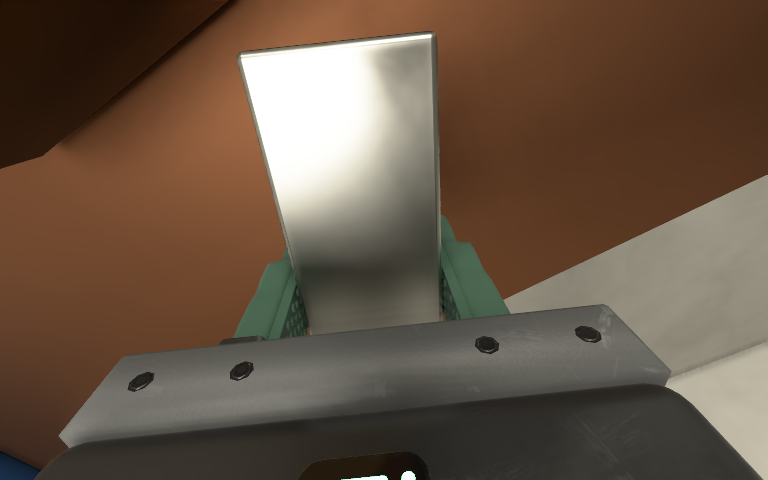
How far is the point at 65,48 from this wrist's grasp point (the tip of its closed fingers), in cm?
18.9

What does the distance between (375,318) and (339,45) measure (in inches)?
3.38

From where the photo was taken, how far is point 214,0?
238 mm

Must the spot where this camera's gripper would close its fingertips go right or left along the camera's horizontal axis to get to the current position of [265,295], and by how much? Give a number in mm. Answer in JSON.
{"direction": "left", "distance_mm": 33}

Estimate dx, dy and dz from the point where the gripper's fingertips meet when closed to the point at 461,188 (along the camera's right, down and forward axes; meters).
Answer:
(0.087, -0.053, 0.190)

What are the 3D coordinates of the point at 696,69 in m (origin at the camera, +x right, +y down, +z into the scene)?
(0.284, -0.155, 0.309)

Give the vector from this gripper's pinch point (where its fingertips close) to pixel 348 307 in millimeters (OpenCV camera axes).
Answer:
(-6, 24, -44)

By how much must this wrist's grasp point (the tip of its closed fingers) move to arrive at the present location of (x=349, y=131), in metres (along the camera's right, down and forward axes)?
(-0.003, -0.029, -0.072)

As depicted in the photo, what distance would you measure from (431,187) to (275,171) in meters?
0.045

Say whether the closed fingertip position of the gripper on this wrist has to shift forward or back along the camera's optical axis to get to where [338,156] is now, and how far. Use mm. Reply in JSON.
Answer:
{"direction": "back", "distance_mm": 69}

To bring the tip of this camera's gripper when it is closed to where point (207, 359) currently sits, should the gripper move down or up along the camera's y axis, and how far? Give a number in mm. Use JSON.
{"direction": "down", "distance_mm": 26}

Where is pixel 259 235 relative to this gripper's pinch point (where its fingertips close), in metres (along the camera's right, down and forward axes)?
(-0.129, -0.005, 0.206)

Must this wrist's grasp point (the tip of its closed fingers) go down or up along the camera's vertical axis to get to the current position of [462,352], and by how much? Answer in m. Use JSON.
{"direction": "down", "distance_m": 0.023}

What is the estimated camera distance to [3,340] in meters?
0.424

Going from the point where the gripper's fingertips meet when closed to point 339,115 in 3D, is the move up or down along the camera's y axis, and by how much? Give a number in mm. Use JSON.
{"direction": "up", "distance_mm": 33}

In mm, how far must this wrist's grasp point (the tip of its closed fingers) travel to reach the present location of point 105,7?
174

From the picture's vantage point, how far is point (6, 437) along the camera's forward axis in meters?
0.511

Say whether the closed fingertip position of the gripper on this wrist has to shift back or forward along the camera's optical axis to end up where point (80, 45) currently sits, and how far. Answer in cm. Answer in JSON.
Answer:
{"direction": "forward", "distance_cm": 2.0}

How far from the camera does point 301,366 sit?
69 millimetres

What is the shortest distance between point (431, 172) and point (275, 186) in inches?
1.78
